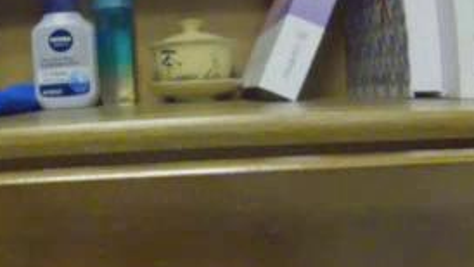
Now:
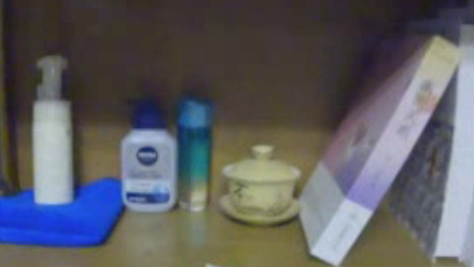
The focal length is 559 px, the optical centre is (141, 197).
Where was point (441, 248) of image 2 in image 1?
[418, 80]
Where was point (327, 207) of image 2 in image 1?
[269, 41]
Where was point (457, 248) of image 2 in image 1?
[436, 78]
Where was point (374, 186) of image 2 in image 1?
out of view
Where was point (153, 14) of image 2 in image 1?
out of view
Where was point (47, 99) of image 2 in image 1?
out of view
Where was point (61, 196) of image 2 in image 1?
out of view
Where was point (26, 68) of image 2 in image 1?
out of view
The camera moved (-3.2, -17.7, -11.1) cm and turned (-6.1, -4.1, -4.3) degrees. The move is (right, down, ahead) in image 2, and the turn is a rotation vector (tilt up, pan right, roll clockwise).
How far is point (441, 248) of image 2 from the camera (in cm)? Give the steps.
In image 1: (418, 80)
Lens distortion: too large to triangulate
Depth ≈ 46.2 cm
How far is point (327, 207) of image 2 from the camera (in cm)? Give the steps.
In image 1: (269, 41)
Lens distortion: too large to triangulate
Depth ≈ 49.2 cm
